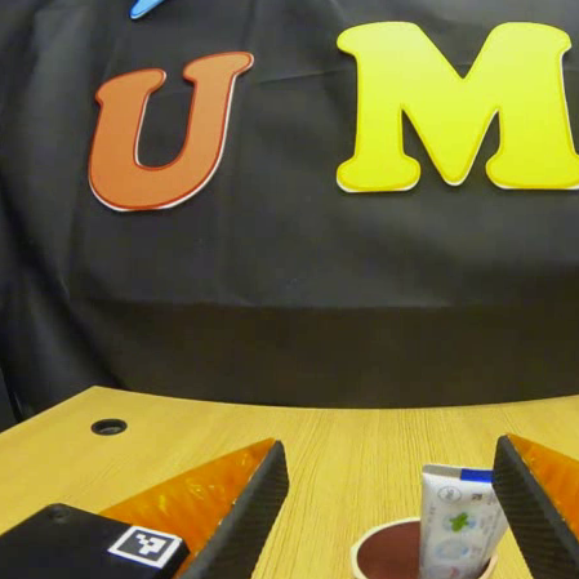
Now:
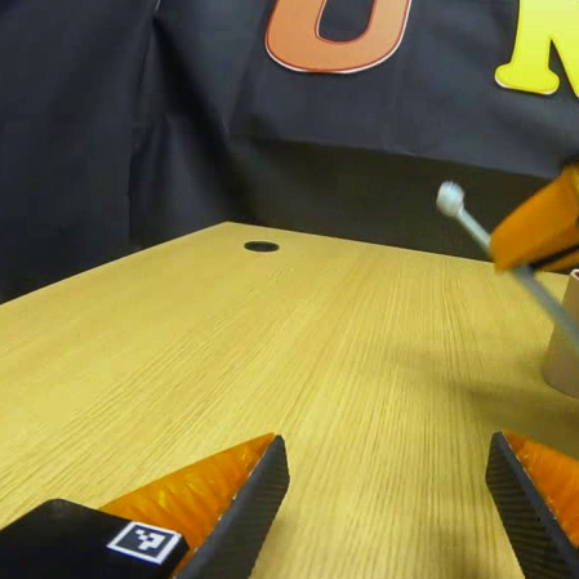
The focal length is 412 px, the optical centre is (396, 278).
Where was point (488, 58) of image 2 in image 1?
[326, 155]
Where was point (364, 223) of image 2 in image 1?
[219, 386]
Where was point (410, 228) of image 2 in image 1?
[271, 389]
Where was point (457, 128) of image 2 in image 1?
[300, 260]
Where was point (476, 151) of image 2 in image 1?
[325, 288]
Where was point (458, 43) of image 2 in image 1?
[290, 141]
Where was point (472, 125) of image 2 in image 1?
[318, 252]
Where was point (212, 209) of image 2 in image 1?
[82, 372]
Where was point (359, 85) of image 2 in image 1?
[184, 222]
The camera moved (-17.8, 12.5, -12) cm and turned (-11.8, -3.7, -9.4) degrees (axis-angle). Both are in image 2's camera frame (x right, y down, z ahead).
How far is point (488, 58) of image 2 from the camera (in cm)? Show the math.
Match in image 1: (326, 155)
Lens distortion: too large to triangulate
Depth ~ 59.6 cm
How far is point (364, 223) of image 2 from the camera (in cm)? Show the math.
Match in image 1: (219, 386)
Lens distortion: too large to triangulate
Depth ~ 68.4 cm
